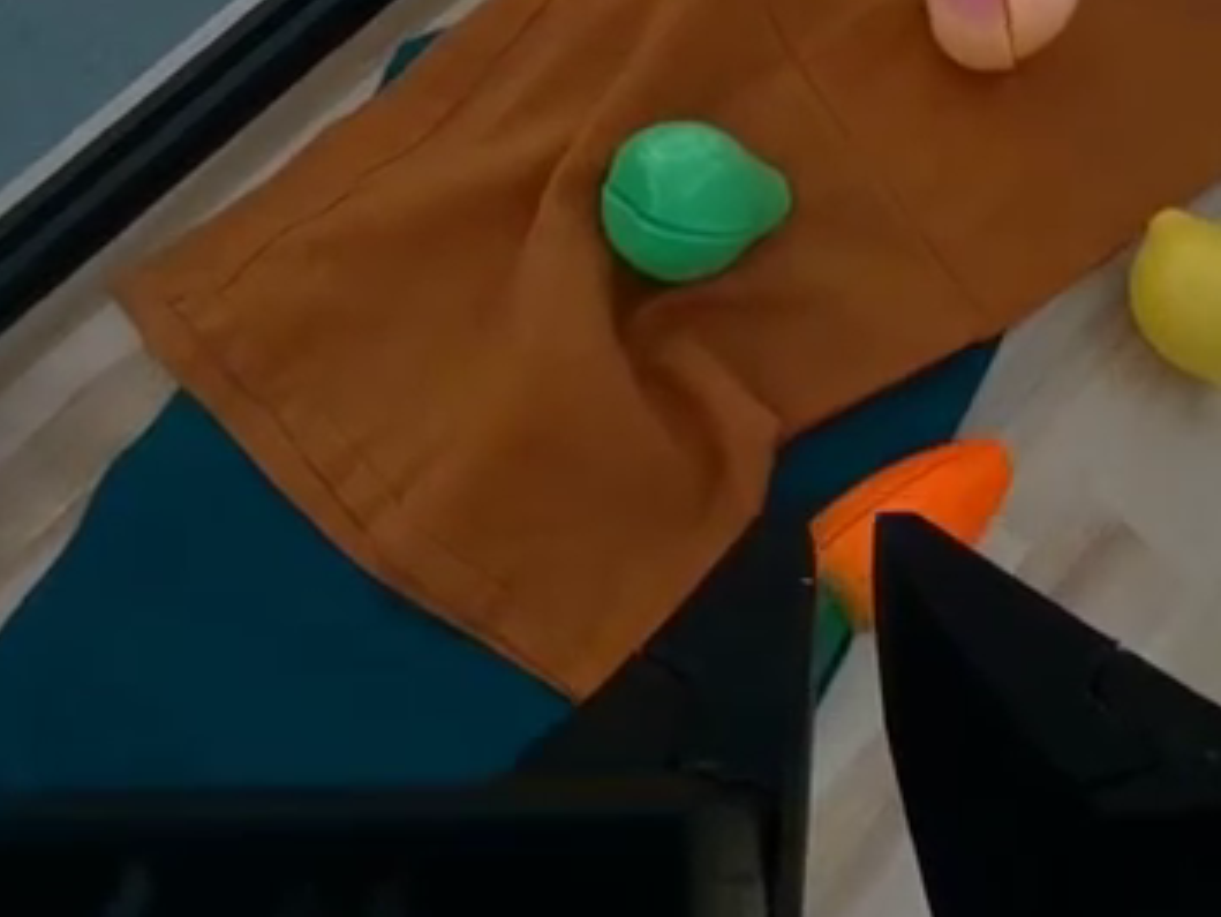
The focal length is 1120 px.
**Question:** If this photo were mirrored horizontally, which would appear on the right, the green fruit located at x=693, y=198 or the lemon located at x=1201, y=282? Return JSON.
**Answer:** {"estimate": "the green fruit"}

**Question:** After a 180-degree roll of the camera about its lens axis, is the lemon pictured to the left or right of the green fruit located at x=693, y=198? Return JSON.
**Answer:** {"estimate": "left"}

